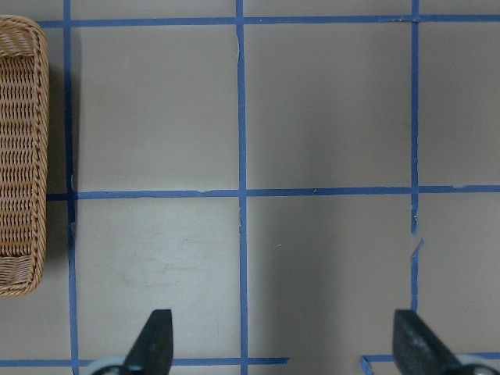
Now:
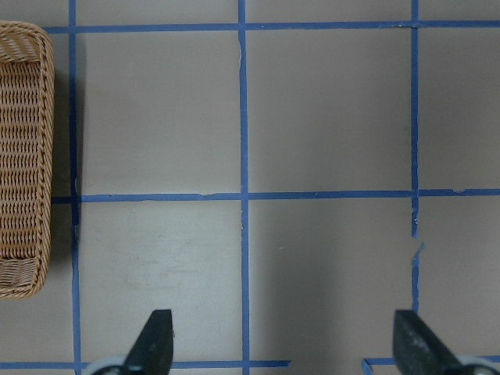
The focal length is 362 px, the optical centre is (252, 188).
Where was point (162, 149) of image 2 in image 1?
[159, 145]
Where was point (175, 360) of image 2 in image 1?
[174, 358]
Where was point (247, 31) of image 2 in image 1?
[245, 25]
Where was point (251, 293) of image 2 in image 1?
[250, 290]
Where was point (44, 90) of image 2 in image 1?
[39, 85]
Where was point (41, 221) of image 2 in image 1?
[36, 218]
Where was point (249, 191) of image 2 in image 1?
[247, 187]
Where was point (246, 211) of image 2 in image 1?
[244, 208]
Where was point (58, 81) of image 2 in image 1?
[53, 76]
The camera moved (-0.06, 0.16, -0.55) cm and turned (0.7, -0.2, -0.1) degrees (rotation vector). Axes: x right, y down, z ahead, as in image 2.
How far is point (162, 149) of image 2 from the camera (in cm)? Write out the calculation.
Match in image 1: (159, 145)
Lens distortion: small
Without the rotation = (159, 145) rotated by (-0.7, 0.2, 0.1) degrees = (161, 149)
Parallax in x = 161 - 162 = -1 px, too small to triangulate
Estimated depth ≈ 51.3 cm
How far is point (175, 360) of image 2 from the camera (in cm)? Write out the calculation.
Match in image 1: (174, 358)
Lens distortion: small
Without the rotation = (174, 358) rotated by (-0.7, 0.2, 0.1) degrees = (175, 363)
Parallax in y = 363 - 360 = 3 px, too small to triangulate
Estimated depth ≈ 51.6 cm
